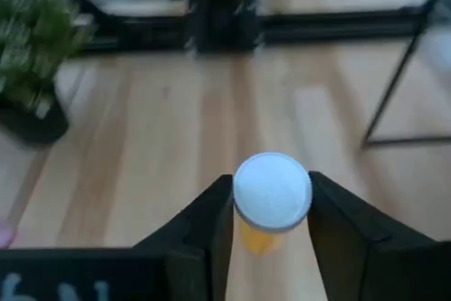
**I'm curious how wide the white cap near (273, 190) is. Measure in mm. Reply in plain English.**
Around 24 millimetres across.

**For this image, determine the depth of the white cap near (273, 190). Measure in mm. Reply in plain English.**
95 millimetres.

